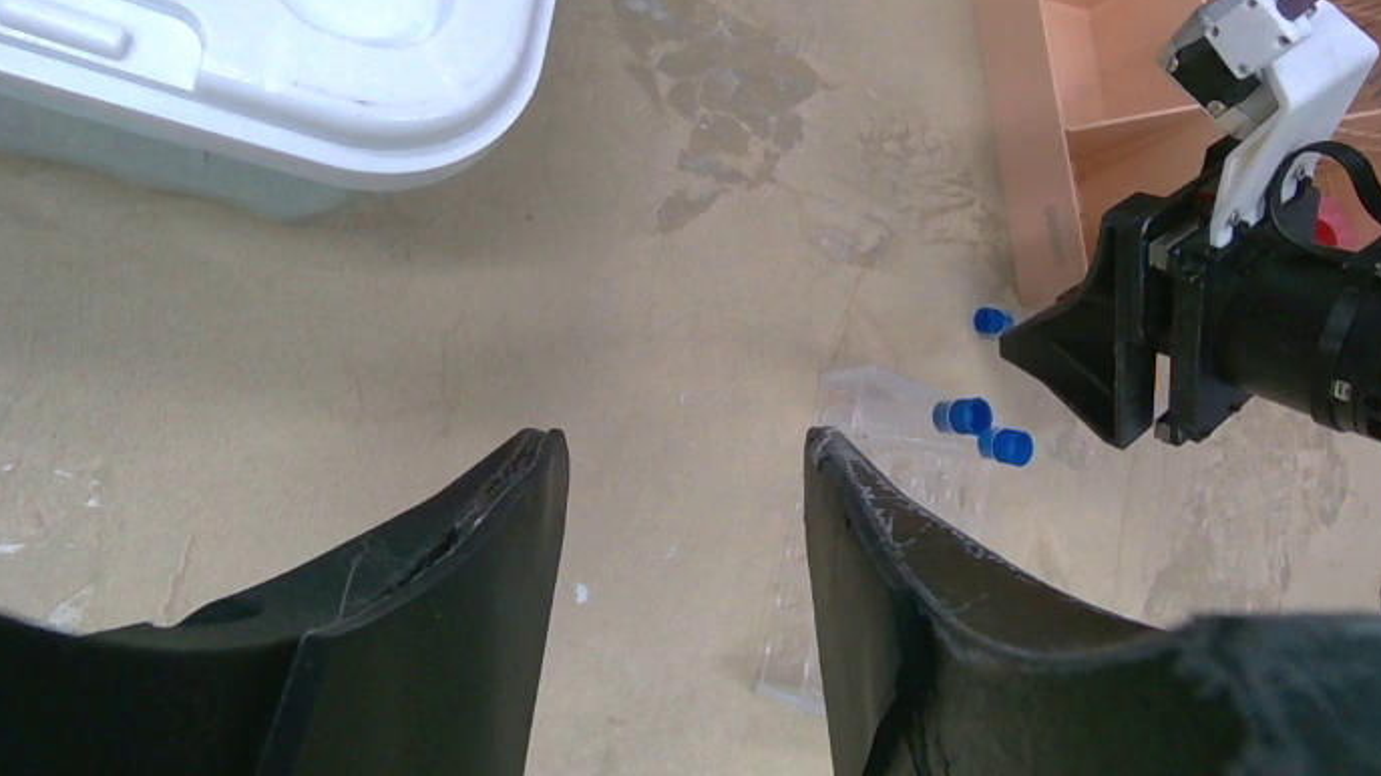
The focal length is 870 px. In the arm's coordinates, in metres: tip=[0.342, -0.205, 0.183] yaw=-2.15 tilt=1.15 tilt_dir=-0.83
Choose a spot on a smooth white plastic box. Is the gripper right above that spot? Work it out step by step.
Smooth white plastic box: at (210, 3)
Where the gripper would land: (452, 483)
Error right in the image ≈ -0.080 m
Error up in the image ≈ 0.067 m
Image right, in the arm's axes = (cos(yaw), sin(yaw)) = (cos(-2.15), sin(-2.15)) = (-0.547, -0.837)
Image up, in the arm's axes = (-sin(yaw), cos(yaw)) = (0.837, -0.547)
Move = error right × image right + error up × image up = -0.080 × (-0.547, -0.837) + 0.067 × (0.837, -0.547) = (0.100, 0.030) m
Target = tip + move = (0.342, -0.205) + (0.100, 0.030) = (0.442, -0.175) m
Length of the move = √(0.100² + 0.030²) = 0.104 m
Lined up (within 0.02 m)? 0.104 ≥ 0.02, so no
